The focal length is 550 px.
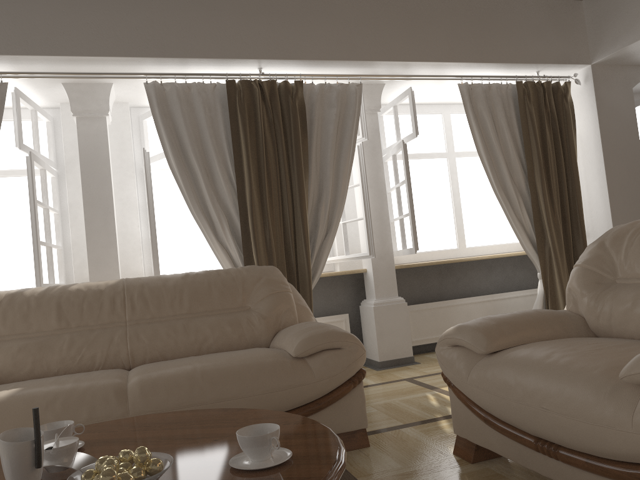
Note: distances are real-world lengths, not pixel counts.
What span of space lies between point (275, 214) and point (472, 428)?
2101mm

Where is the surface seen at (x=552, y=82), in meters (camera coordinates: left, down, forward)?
(-2.11, -1.43, 5.03)

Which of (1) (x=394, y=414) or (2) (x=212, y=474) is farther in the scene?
(1) (x=394, y=414)

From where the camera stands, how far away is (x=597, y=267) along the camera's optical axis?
88.8 inches

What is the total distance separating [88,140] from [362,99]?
2.07m

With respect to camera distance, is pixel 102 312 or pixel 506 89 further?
pixel 506 89

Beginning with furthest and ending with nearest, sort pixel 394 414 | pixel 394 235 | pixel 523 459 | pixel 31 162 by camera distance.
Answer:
1. pixel 394 235
2. pixel 31 162
3. pixel 394 414
4. pixel 523 459

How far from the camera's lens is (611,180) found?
4.61 metres

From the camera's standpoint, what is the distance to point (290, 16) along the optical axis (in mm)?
3876

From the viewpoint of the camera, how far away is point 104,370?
255cm

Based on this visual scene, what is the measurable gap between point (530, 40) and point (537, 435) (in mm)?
3642

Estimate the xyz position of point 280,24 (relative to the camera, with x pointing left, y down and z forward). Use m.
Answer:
(0.27, -1.50, 3.85)

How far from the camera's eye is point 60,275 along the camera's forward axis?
4.18 meters

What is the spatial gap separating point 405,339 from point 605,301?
7.95 feet

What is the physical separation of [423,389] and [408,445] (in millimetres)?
1090

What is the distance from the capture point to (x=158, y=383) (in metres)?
2.30

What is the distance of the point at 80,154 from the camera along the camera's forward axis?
3.89 meters

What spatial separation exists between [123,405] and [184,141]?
2.05 meters

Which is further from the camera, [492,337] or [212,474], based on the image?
[492,337]

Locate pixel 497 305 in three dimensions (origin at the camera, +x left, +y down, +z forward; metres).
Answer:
(-1.63, 0.60, 5.09)

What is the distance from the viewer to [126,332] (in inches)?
109

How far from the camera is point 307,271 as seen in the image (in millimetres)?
3817

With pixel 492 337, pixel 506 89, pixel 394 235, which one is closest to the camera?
pixel 492 337
